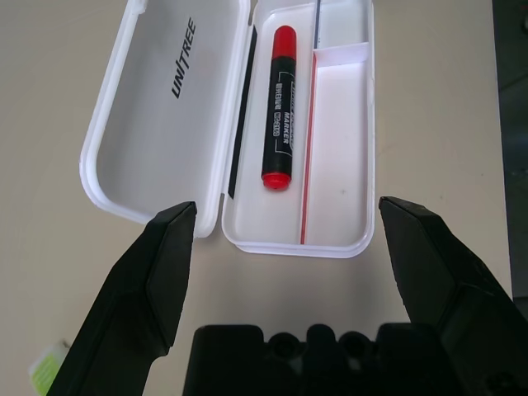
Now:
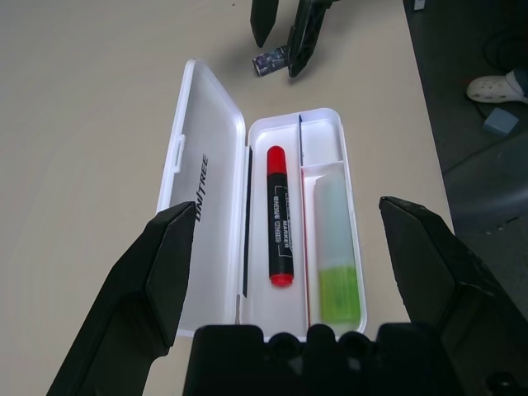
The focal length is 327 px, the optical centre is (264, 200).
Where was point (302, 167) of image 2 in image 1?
[315, 50]
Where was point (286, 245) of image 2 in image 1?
[286, 141]
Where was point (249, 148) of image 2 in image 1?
[253, 28]
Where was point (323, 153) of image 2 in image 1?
[344, 38]
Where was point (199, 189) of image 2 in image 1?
[180, 58]
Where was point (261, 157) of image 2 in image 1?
[267, 38]
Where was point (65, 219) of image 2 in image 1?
[43, 109]
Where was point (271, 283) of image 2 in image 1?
[262, 184]
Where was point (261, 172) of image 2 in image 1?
[265, 58]
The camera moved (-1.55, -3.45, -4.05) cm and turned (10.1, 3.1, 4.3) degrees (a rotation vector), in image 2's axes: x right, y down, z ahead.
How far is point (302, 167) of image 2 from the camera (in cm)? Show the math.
In image 1: (315, 50)
Lens distortion: small
Without the rotation = (315, 50) rotated by (-10.1, -3.1, -4.3) degrees = (286, 113)
Disparity in y = 113 − 167 = -54 px
Pixels from centre = 113 − 200 = -87 px
Depth = (focal length × move down − pixels from centre × move ahead) / disparity = (327 × (-3.45) − (-87) × (-4.05)) / (-54) = (-1128.15 − 352.35) / (-54) = -1480.5 / (-54) = 27.4 cm
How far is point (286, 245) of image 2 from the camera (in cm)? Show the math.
In image 1: (286, 141)
Lens distortion: small
Without the rotation = (286, 141) rotated by (-10.1, -3.1, -4.3) degrees = (266, 198)
Disparity in y = 198 − 245 = -47 px
Pixels from centre = 198 − 200 = -2 px
Depth = (focal length × move down − pixels from centre × move ahead) / disparity = (327 × (-3.45) − (-2) × (-4.05)) / (-47) = (-1128.15 − 8.1) / (-47) = -1136.25 / (-47) = 24.2 cm
